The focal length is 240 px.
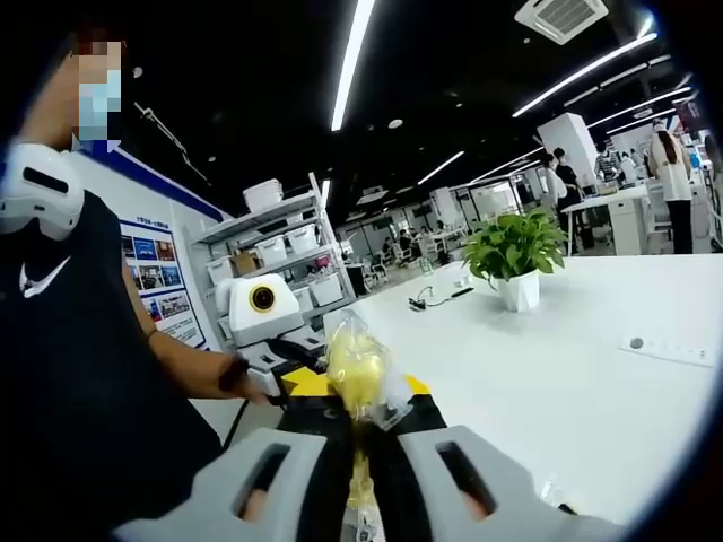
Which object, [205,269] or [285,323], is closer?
[285,323]

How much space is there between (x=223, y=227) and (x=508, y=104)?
4.485 meters

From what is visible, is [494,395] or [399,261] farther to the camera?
[399,261]

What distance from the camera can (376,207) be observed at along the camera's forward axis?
5.862 m

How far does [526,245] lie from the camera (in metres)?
0.582

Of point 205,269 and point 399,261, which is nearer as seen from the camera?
point 205,269

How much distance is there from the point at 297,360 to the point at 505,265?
0.667 m

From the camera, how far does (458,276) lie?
140.3 cm

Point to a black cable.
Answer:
(418,303)

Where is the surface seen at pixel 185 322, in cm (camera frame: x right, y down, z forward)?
(-145.0, 45.1, 151.1)

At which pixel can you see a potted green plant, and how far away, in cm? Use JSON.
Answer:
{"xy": [514, 254], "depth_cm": 56.3}

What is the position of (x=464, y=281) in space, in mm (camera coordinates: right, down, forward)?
(534, 76, 1177)

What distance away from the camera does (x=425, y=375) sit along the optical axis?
55.9 cm

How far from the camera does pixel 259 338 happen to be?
213 millimetres

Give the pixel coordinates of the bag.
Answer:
(359, 373)

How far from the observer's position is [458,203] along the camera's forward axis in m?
5.353

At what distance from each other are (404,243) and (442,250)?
94.7 cm

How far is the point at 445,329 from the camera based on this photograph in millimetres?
783

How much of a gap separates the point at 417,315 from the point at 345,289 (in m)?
1.207

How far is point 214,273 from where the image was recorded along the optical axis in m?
2.026
